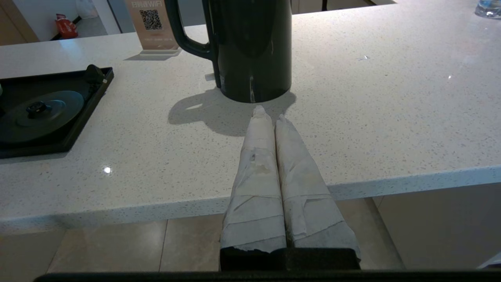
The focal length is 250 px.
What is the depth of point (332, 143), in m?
0.365
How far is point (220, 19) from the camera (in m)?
0.362
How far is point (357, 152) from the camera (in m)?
0.352
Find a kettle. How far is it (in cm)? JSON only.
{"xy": [255, 42], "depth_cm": 37.3}
